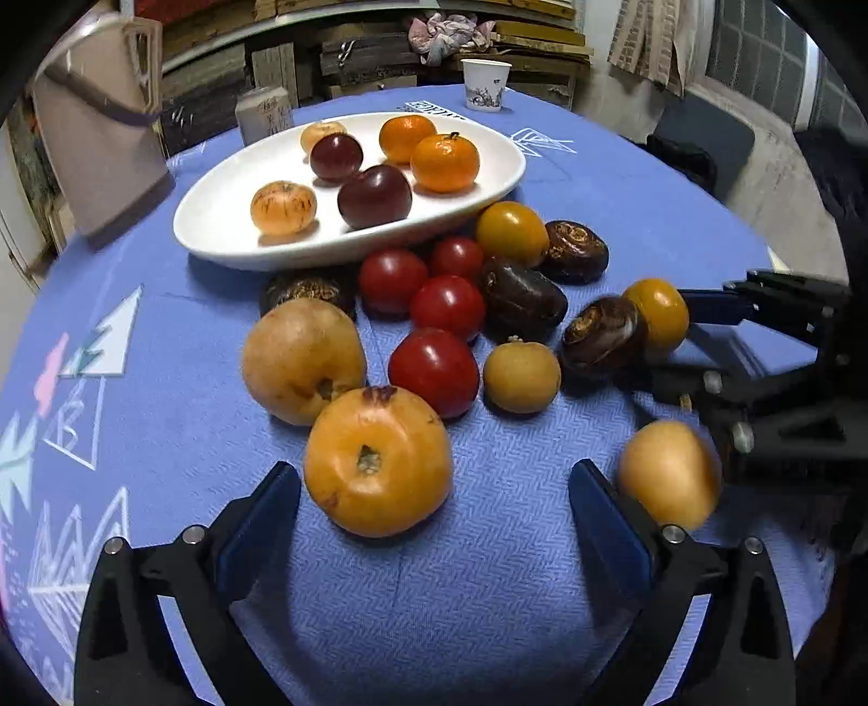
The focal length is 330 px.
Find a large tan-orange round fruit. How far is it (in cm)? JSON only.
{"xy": [378, 459], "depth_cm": 8.3}
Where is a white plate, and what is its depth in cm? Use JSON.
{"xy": [215, 226], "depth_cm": 18.3}
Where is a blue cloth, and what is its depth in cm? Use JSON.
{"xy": [489, 604], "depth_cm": 8.8}
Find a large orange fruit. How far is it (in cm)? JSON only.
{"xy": [444, 163], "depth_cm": 18.0}
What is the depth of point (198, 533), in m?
0.062
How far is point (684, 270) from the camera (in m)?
0.181
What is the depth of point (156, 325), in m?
0.156
